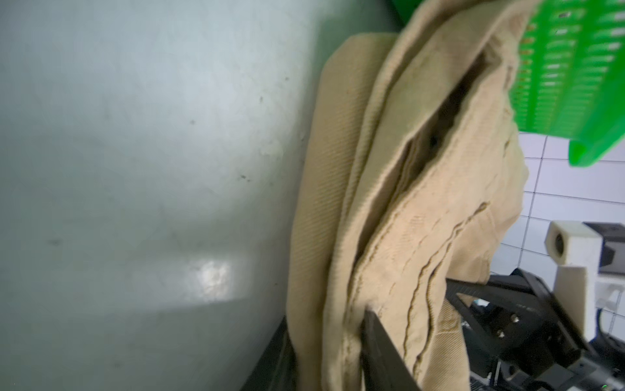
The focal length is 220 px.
Determine whether the point at (334, 372) or the point at (84, 187) is closer to the camera.
Answer: point at (84, 187)
Determine whether the point at (320, 219) or the point at (113, 186) is closer to the camera.
Answer: point at (113, 186)
Guess how far the point at (395, 103) is from the lens. [cm] Round it.
Answer: 7
Please report the distance between the lens and the point at (229, 117). [cm] Round it.
Answer: 6
